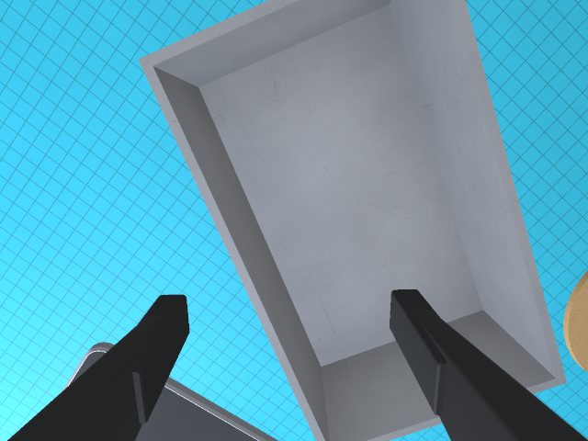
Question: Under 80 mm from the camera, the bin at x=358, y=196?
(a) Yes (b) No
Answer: b

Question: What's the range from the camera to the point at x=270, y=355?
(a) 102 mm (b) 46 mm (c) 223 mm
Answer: c

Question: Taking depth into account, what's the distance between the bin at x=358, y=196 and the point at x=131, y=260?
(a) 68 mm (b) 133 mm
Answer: b

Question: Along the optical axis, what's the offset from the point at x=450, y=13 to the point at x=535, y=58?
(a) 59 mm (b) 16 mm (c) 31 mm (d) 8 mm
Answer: a

